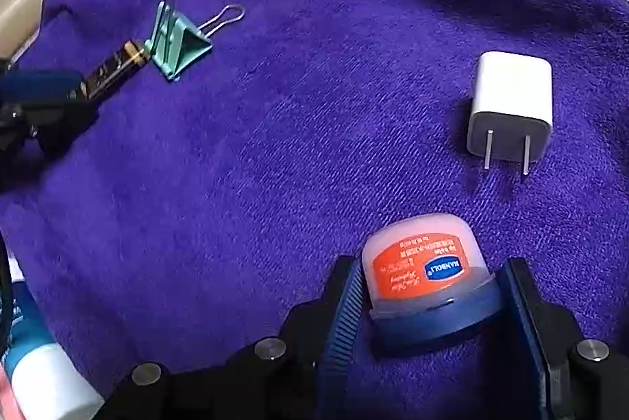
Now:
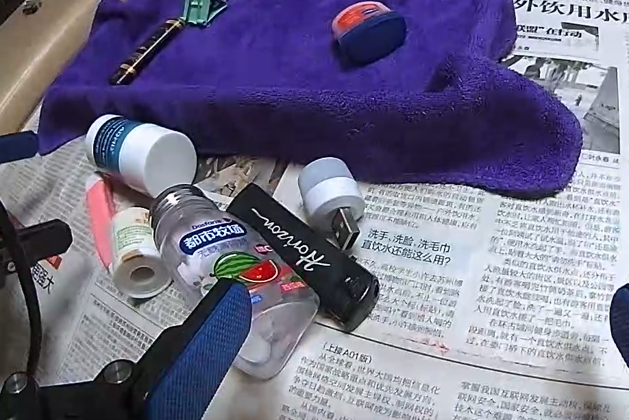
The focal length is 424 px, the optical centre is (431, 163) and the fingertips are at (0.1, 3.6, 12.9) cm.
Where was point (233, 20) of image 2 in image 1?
[212, 88]
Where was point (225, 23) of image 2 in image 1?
[200, 89]
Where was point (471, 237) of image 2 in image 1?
out of view
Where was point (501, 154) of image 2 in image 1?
out of view
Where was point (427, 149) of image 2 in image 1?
out of view
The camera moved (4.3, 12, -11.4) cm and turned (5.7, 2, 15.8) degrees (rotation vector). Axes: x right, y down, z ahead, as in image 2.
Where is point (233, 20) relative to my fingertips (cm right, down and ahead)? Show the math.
In image 1: (212, 88)
Lens distortion: too large to triangulate
Estimated depth ~ 28.1 cm
Right of the camera ~ -14.9 cm
Down from the camera ~ -10.7 cm
Offset = (right, down, depth) - fingertips = (-14.9, -10.7, 28.1) - (0.1, 3.6, 12.9) = (-15.0, -14.3, 15.2) cm
Between the fingers? no
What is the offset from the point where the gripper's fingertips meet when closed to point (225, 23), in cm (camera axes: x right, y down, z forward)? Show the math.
In image 1: (200, 89)
Lens distortion: too large to triangulate
Estimated depth ~ 28.1 cm
Right of the camera ~ -15.6 cm
Down from the camera ~ -10.6 cm
Offset = (right, down, depth) - fingertips = (-15.6, -10.6, 28.1) - (0.1, 3.6, 12.9) = (-15.7, -14.2, 15.2) cm
Between the fingers? no
